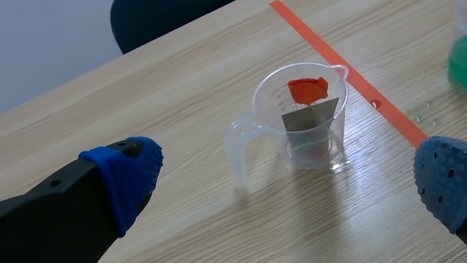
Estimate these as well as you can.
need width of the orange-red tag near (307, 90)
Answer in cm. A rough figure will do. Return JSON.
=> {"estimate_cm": 2}
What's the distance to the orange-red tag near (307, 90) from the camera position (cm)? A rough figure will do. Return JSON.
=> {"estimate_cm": 20}
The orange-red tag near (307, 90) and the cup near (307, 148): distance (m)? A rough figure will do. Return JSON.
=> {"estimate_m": 0.12}
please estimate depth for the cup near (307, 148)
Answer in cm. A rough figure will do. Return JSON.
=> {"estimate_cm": 31}
